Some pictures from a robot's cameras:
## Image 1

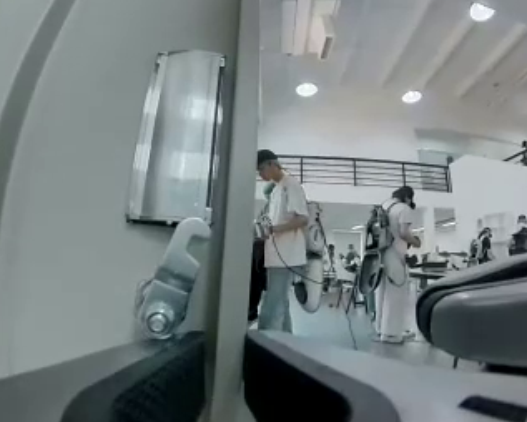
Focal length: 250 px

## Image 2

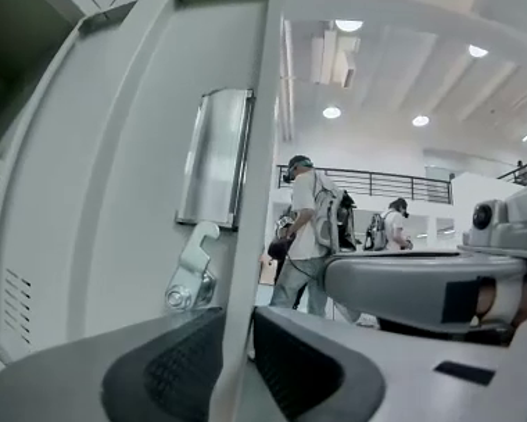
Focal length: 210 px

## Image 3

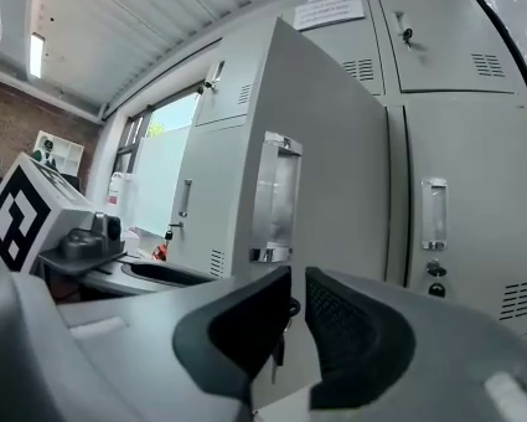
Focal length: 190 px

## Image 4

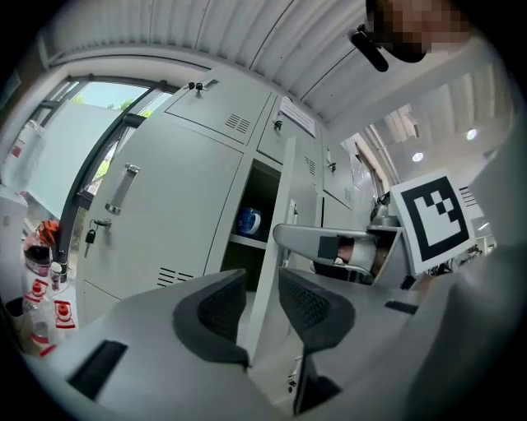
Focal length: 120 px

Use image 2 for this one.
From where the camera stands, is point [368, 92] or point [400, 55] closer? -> Point [400, 55]
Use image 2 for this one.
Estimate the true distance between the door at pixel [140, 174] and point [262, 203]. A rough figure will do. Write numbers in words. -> Nine centimetres
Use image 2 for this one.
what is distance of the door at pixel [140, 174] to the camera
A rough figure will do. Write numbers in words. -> Thirteen centimetres
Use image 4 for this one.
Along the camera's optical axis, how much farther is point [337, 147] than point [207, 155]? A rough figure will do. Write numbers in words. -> Thirty-five centimetres
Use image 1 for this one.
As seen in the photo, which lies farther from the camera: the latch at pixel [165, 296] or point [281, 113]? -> Point [281, 113]
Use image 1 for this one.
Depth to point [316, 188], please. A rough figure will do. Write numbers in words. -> Six hundred eighteen centimetres
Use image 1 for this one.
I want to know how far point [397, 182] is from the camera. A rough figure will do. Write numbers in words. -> Six hundred two centimetres
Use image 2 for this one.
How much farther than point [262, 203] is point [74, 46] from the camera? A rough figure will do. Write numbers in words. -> Four centimetres
